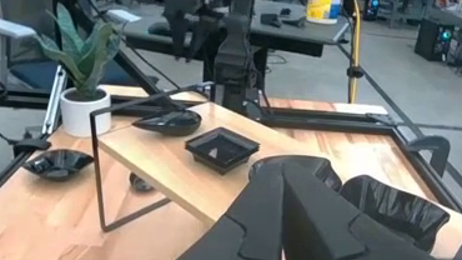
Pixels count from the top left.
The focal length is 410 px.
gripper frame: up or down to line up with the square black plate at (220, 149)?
Down.
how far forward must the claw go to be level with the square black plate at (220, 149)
About 0.32 m.
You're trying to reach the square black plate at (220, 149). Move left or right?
Left.
